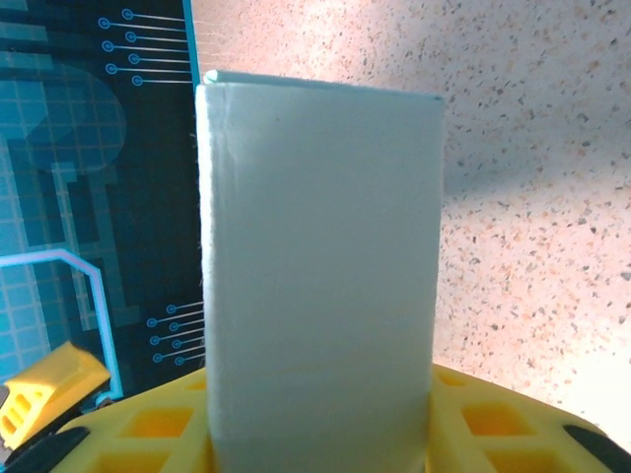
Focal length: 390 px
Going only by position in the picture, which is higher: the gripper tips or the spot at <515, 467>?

the gripper tips

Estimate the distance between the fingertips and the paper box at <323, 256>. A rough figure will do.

roughly 0.04 m

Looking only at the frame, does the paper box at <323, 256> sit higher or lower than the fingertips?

higher

